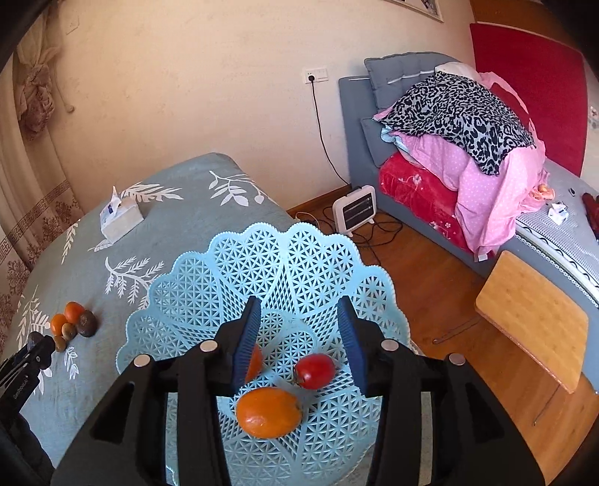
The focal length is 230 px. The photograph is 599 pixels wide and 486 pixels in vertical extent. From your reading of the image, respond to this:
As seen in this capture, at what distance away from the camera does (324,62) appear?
42.82 inches

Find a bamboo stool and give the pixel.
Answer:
[532, 318]

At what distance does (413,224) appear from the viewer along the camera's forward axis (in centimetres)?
124.2

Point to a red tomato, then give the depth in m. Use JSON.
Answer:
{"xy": [315, 370], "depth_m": 0.133}

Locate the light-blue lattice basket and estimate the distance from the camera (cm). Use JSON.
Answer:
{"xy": [300, 254], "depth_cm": 19.8}

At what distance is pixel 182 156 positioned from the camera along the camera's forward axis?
1.042 m

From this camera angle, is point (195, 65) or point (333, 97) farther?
point (333, 97)

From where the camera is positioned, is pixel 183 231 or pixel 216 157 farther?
pixel 216 157

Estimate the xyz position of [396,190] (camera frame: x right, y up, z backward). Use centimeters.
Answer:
(58.0, 32.4, -123.0)

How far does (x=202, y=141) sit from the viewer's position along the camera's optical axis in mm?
1057

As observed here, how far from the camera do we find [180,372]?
62 mm

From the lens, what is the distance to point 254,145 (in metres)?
1.208

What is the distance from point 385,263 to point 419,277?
0.664ft

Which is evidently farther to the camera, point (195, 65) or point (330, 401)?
point (195, 65)

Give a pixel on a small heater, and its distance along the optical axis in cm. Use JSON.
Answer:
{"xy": [355, 208], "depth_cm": 129.3}

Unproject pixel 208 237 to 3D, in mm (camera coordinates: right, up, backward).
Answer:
(-123, 11, -306)

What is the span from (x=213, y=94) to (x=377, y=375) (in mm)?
1290

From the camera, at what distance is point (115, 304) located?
0.241m

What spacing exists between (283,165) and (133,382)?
141.3cm

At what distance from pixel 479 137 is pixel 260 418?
1.110 metres

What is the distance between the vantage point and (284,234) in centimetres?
20.2
